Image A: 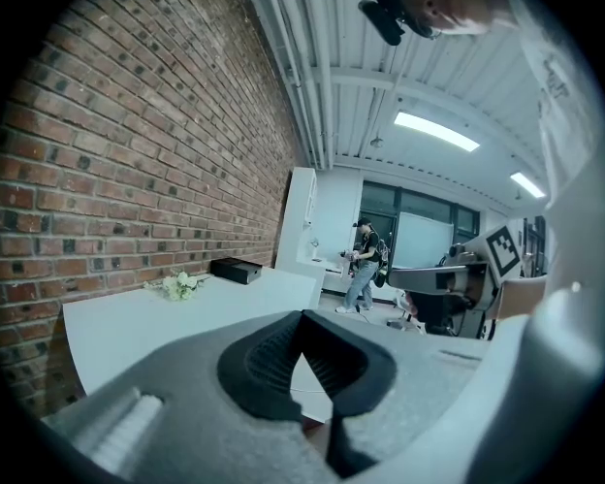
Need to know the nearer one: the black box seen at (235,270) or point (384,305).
black box seen at (235,270)
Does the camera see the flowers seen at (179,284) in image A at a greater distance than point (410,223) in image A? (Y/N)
N
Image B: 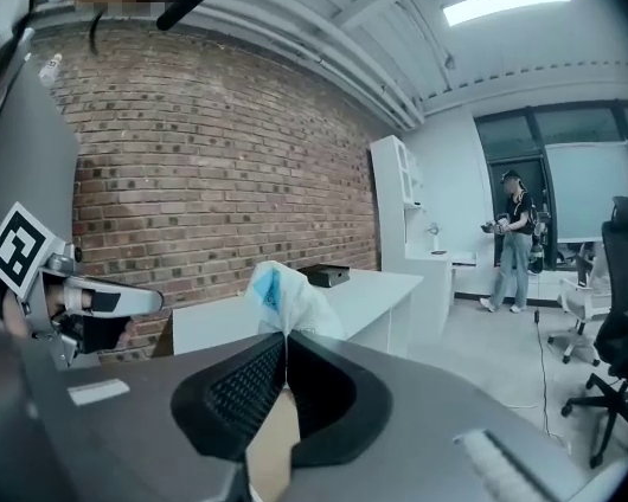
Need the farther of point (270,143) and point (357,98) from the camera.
point (357,98)
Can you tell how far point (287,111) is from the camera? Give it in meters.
1.03
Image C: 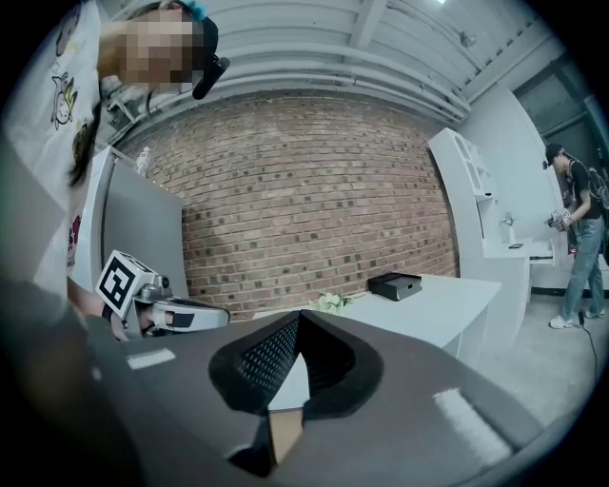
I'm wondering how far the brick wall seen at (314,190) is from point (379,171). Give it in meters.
0.53
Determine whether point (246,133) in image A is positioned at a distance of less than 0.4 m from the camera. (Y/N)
N
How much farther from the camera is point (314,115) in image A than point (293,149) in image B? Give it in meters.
0.33
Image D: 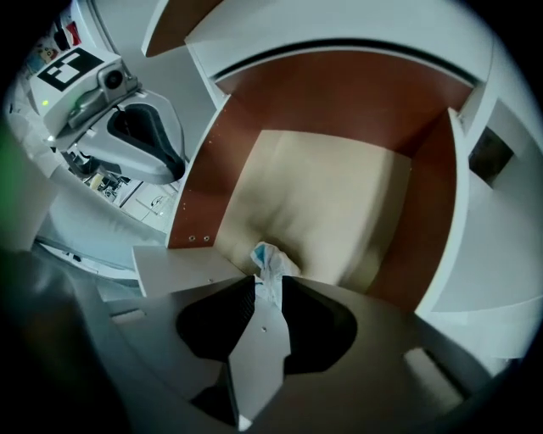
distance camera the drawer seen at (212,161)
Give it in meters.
0.19
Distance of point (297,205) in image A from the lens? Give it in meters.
1.69
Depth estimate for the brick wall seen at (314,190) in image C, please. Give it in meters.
0.87
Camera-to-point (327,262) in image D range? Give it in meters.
0.16
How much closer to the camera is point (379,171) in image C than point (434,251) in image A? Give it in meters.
1.83
